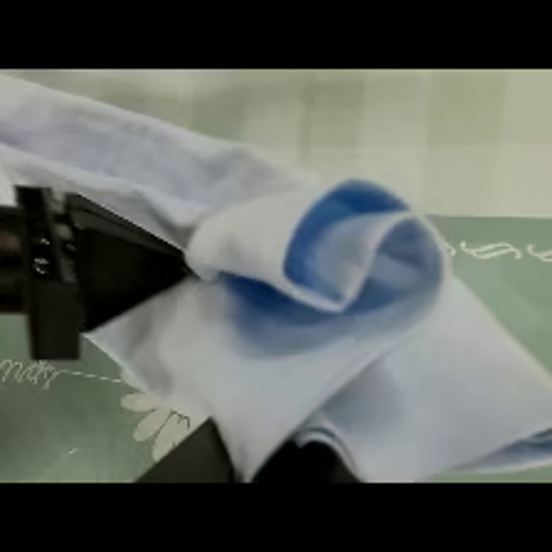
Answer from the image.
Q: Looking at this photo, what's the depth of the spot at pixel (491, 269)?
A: Around 0.331 metres.
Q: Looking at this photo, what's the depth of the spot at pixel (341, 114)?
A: Around 0.355 metres.
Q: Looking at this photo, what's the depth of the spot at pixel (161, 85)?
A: Around 0.405 metres.
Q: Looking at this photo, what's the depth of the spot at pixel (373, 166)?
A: Around 0.351 metres.
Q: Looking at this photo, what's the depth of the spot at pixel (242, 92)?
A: Around 0.380 metres.
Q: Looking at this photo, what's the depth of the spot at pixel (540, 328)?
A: Around 0.324 metres.
